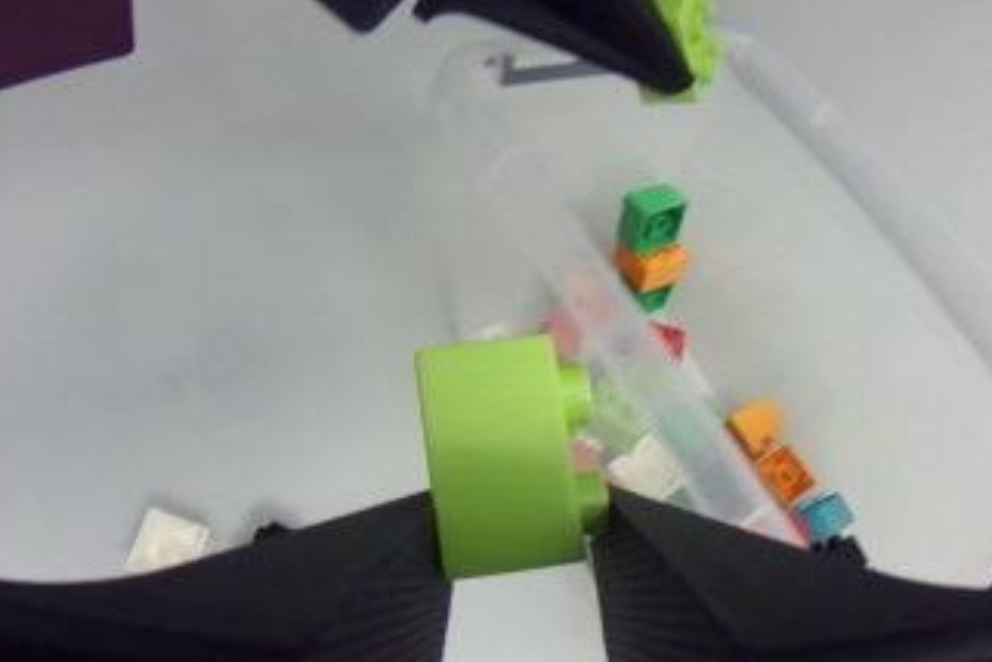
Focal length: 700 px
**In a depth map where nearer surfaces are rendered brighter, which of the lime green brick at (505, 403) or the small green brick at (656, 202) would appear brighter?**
The lime green brick.

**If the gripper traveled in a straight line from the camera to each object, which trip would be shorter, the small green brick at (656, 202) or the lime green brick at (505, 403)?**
The lime green brick.

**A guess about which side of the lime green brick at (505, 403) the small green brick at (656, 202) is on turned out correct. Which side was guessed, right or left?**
Right.

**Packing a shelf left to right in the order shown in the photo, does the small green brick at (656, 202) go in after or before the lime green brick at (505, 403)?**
After.

